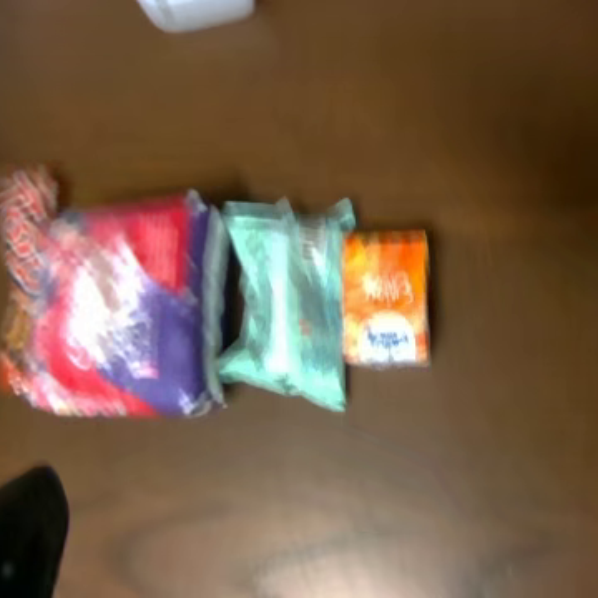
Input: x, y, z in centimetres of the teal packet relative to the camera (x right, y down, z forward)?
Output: (-2.2, 3.7, 32.3)
